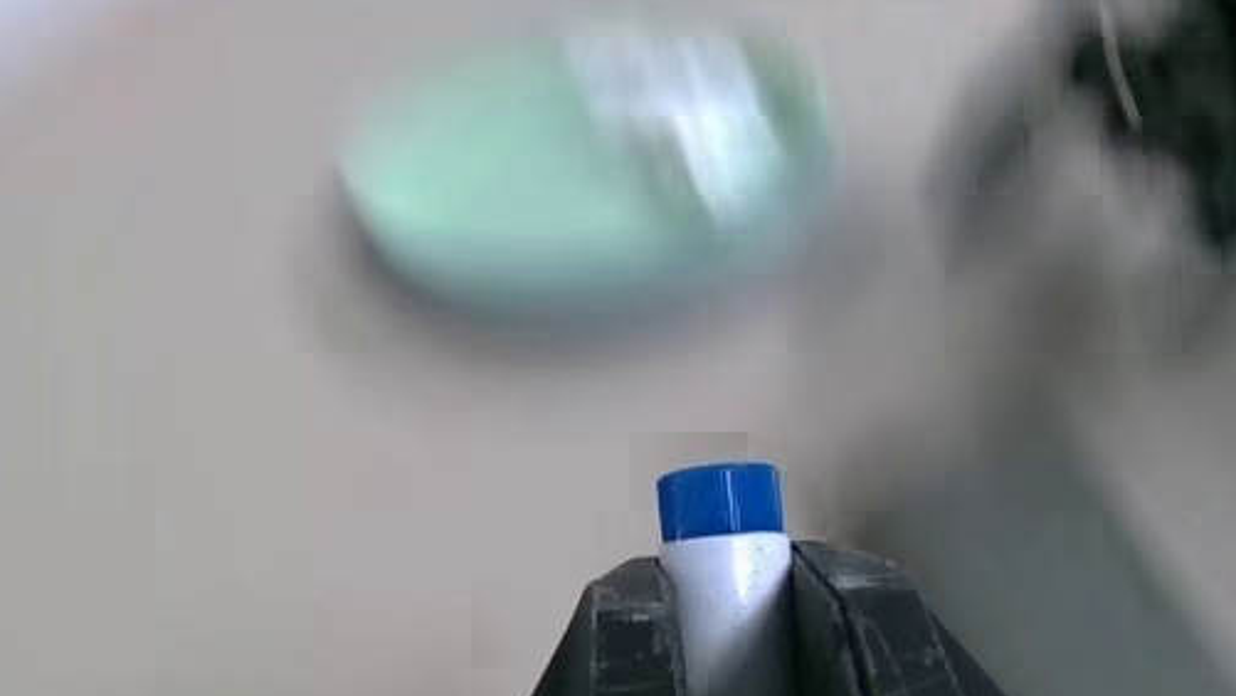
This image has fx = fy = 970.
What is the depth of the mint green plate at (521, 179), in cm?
37.3
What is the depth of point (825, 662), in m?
0.079
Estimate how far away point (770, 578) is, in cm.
9.2
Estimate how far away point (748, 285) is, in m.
0.331
